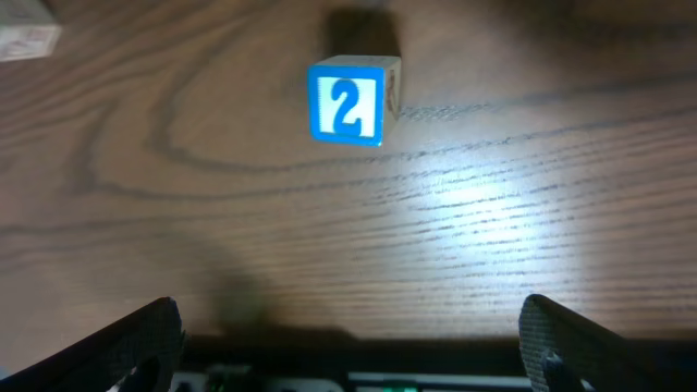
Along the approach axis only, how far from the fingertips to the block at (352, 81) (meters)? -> The block at (352, 81) is 0.060 meters ahead.
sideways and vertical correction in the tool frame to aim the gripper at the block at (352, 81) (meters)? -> The gripper should go 0.002 meters right and 0.055 meters up.
